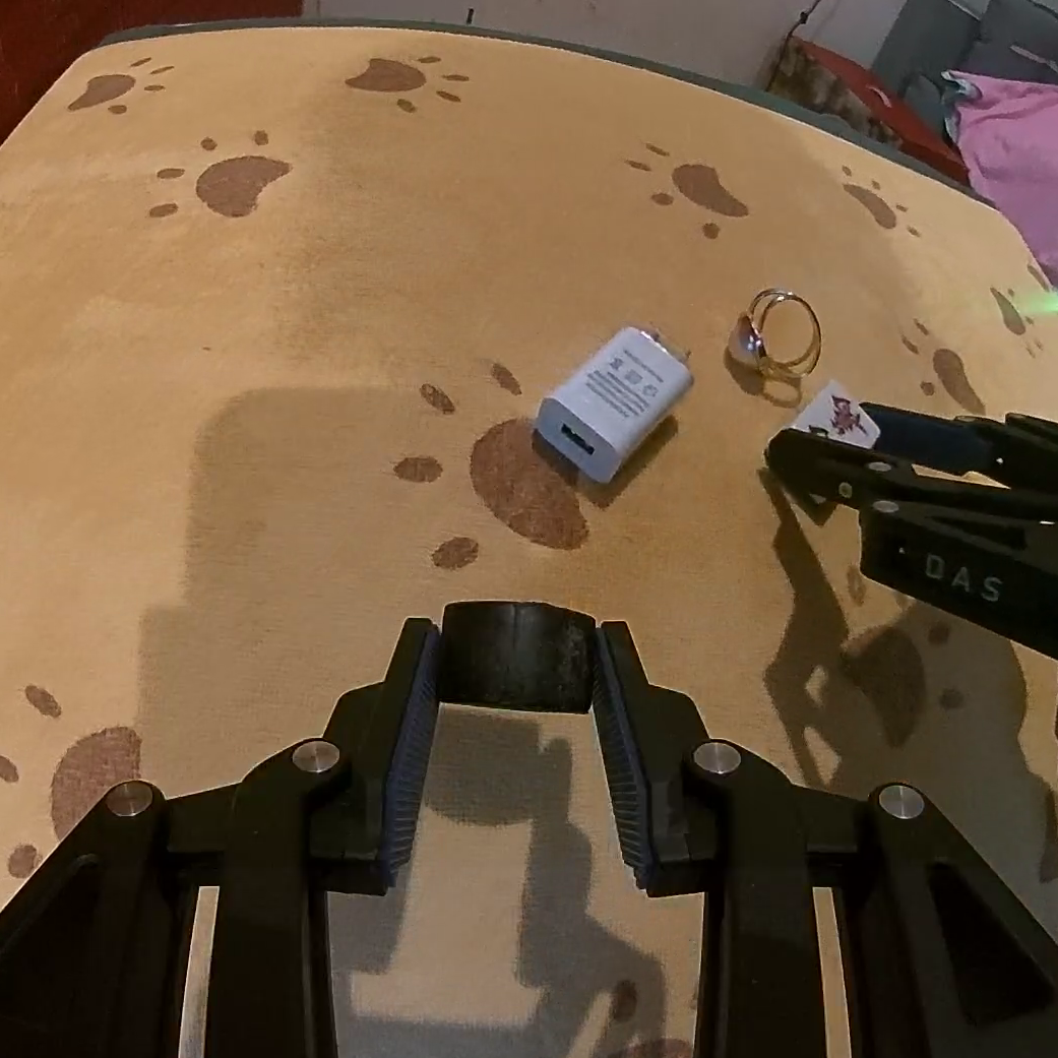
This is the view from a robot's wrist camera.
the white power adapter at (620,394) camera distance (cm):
18
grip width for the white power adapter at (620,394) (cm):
3
